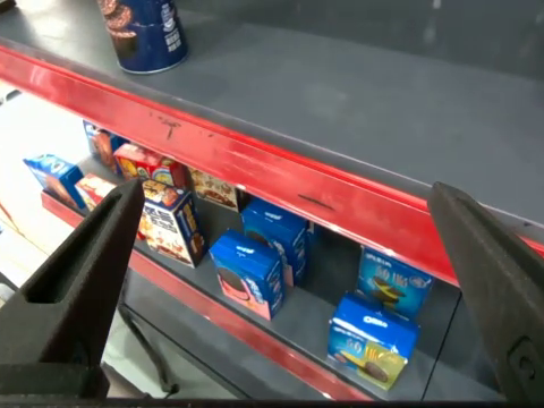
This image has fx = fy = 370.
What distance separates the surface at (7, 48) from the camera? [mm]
~403 millimeters.
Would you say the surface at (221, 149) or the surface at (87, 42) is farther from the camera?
The surface at (87, 42).
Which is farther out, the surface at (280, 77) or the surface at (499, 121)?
The surface at (280, 77).
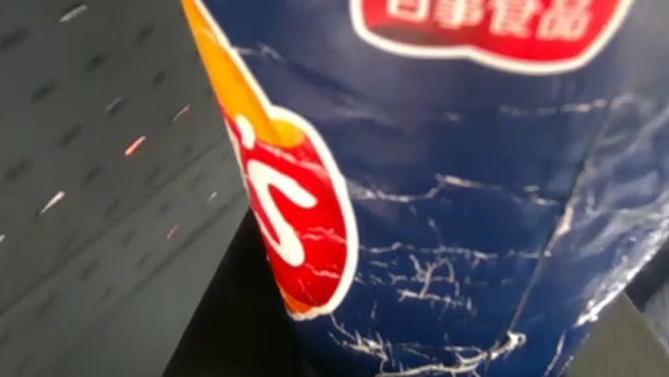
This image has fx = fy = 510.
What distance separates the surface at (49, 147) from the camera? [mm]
~222 millimeters.
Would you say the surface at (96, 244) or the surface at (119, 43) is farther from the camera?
The surface at (96, 244).
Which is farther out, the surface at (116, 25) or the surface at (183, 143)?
The surface at (183, 143).
